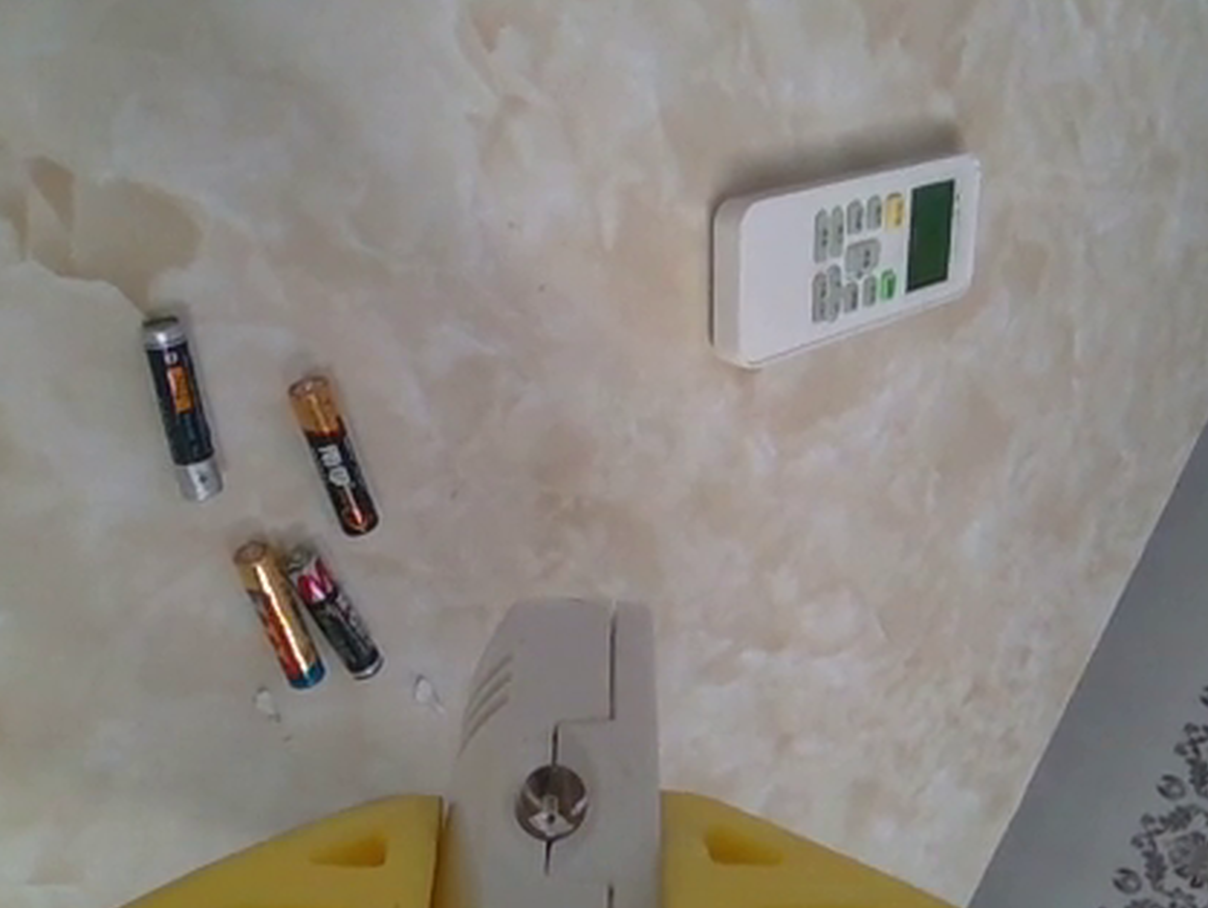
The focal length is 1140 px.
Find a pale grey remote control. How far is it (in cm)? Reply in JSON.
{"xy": [547, 701], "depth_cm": 8.7}
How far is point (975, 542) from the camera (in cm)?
52.1
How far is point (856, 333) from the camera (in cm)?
39.6
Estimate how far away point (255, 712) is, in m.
0.300
